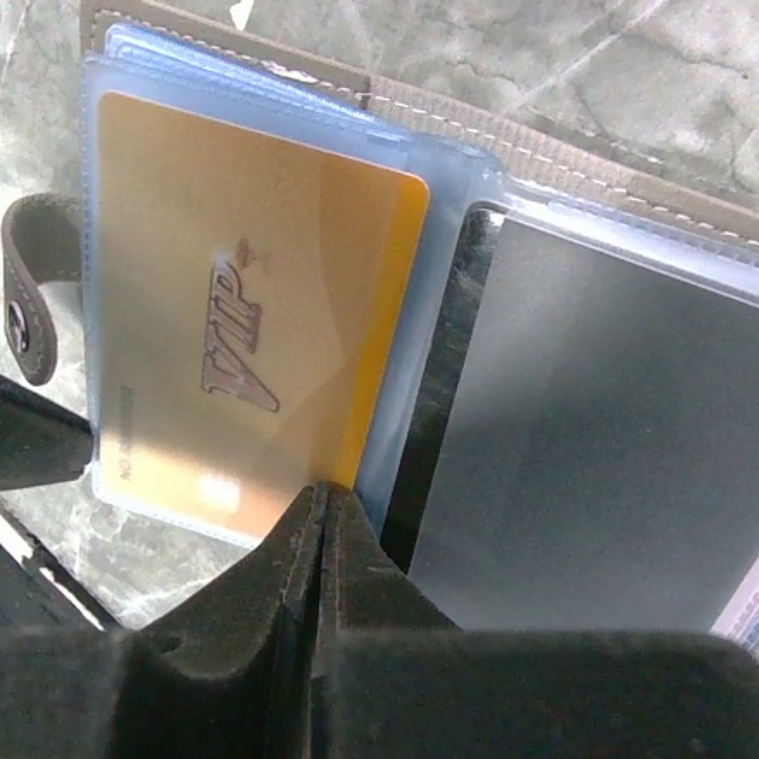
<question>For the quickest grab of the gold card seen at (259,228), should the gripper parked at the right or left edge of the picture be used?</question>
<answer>left</answer>
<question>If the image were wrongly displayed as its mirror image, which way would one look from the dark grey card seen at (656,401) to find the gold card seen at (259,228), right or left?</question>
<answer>right</answer>
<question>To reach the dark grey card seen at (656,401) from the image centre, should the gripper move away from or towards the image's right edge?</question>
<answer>towards</answer>
